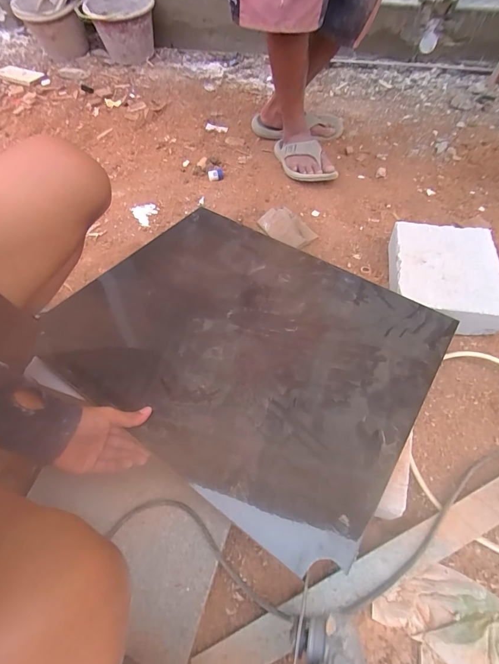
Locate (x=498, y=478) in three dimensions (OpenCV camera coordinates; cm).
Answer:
(36.3, 21.5, 50.2)

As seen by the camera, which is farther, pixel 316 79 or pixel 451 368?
pixel 316 79

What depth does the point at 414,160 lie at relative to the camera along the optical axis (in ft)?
3.381

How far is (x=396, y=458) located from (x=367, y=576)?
0.155m

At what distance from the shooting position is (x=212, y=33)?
1538mm

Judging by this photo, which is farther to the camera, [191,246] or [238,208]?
[238,208]

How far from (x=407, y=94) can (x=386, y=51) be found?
0.943 ft

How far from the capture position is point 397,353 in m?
0.548

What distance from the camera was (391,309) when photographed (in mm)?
606

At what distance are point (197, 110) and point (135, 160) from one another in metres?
0.385

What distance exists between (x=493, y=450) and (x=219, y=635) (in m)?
0.468

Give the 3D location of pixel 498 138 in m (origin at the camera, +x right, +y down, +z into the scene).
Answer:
(0.787, -0.615, 1.050)

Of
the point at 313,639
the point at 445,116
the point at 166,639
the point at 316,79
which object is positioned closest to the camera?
the point at 313,639

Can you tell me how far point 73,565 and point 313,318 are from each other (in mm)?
491

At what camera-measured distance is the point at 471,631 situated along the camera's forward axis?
426 millimetres

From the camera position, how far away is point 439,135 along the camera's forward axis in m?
1.076

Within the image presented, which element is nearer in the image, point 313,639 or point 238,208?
point 313,639

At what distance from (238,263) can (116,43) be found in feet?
4.948

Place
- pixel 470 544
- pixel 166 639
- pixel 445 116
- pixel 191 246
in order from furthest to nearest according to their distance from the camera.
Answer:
1. pixel 445 116
2. pixel 191 246
3. pixel 470 544
4. pixel 166 639

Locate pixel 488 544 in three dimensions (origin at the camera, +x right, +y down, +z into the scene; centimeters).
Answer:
(32.8, 29.3, 47.6)

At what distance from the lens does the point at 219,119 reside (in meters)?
1.251

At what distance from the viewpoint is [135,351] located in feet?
1.851

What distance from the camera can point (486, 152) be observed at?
1014 mm
